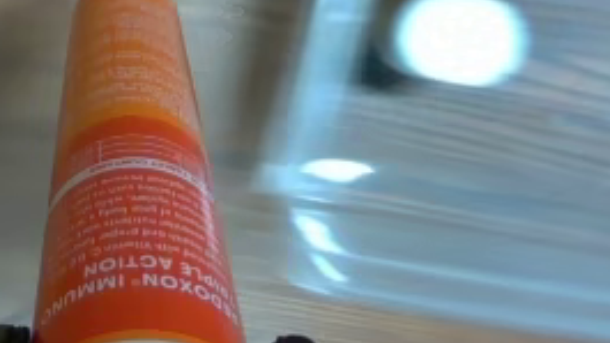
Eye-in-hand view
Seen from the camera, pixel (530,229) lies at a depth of 40.5 centimeters.
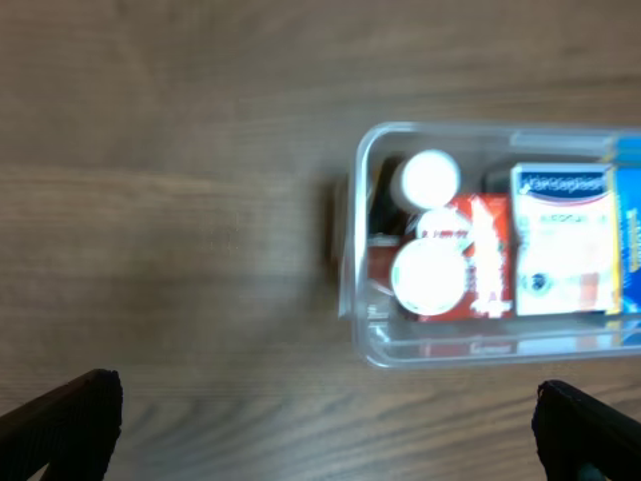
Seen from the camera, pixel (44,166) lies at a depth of 29.4 centimeters.
